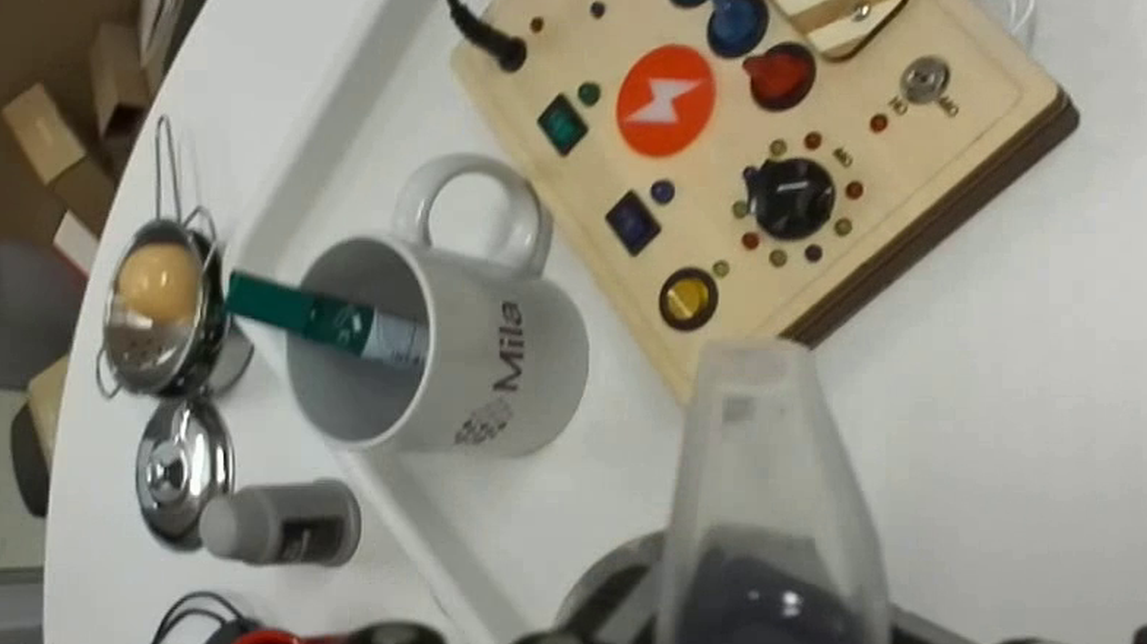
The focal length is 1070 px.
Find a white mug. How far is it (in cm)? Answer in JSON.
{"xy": [488, 400], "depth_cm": 40.8}
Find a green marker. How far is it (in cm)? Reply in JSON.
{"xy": [385, 338], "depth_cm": 42.1}
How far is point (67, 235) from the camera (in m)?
1.030
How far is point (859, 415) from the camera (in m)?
0.379
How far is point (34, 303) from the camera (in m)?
1.057
